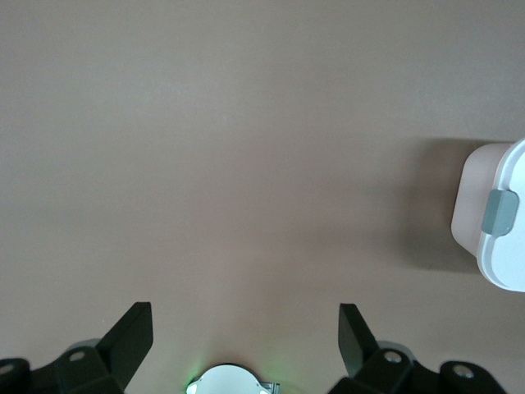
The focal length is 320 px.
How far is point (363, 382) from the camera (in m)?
0.088
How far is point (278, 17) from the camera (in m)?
0.545
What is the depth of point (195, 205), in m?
0.623
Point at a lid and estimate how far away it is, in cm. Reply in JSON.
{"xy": [502, 245], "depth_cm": 45.7}
